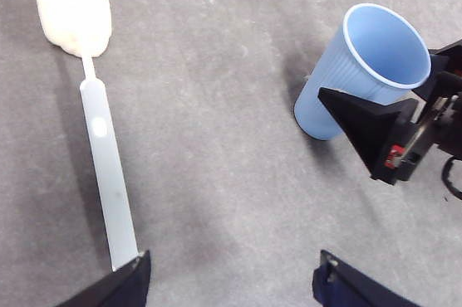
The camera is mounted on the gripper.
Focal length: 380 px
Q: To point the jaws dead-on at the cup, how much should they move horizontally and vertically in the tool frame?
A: right: 5.0in and up: 2.4in
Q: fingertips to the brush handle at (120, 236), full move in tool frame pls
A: left: 3.2in, down: 2.2in and forward: 5.2in
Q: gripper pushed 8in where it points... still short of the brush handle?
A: no
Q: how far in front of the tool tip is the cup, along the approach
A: 10.1in
